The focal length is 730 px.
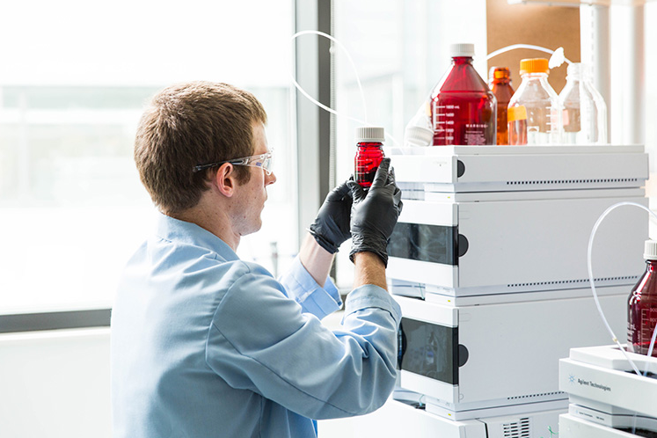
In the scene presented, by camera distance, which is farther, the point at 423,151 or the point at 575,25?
the point at 575,25

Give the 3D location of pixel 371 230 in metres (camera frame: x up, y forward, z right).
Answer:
(-0.02, 1.16, 0.07)

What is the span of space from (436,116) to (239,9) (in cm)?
102

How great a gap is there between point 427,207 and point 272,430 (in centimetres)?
50

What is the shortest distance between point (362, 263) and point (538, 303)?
381mm

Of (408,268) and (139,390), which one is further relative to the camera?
(408,268)

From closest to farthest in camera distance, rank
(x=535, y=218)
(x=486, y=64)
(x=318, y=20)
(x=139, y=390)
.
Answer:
(x=139, y=390)
(x=535, y=218)
(x=486, y=64)
(x=318, y=20)

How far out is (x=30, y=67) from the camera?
1996 mm

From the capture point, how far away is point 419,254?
1339 millimetres

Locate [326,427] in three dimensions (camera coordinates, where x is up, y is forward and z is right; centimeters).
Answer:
(-61, 214, -1)

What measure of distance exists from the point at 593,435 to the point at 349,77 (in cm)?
152

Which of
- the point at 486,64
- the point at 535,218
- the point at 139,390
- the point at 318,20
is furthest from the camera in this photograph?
the point at 318,20

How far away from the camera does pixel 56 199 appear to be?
6.70 ft

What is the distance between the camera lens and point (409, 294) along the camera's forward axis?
140 cm

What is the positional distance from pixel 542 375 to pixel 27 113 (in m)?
1.51

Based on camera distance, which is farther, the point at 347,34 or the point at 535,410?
the point at 347,34

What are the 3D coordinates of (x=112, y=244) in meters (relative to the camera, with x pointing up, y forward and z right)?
(-0.07, 2.10, -0.63)

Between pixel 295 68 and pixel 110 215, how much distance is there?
705 mm

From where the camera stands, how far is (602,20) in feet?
5.96

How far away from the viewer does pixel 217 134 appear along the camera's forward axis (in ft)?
3.51

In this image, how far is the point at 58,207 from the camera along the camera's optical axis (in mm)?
2046

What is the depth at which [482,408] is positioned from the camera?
4.27 feet

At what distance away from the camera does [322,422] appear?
215 cm
